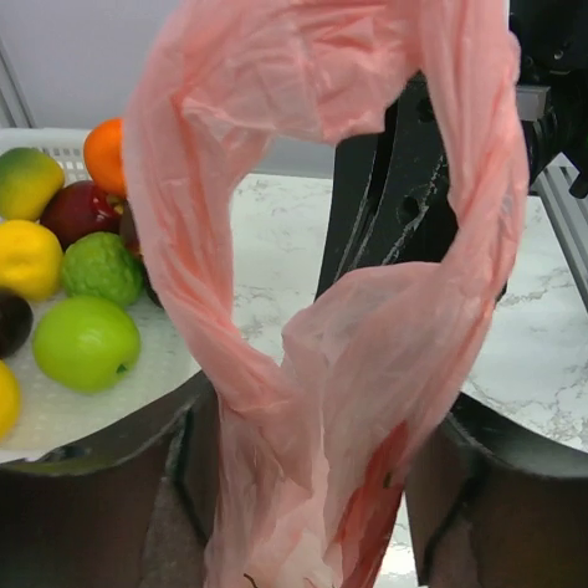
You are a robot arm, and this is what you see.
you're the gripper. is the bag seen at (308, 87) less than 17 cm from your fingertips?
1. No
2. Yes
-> 2
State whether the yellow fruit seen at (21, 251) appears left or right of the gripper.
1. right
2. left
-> 2
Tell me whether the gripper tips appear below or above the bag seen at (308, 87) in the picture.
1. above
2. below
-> 2
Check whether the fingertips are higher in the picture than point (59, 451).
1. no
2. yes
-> 2
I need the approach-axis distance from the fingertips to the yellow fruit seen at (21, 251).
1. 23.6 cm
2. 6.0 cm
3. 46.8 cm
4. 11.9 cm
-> 1
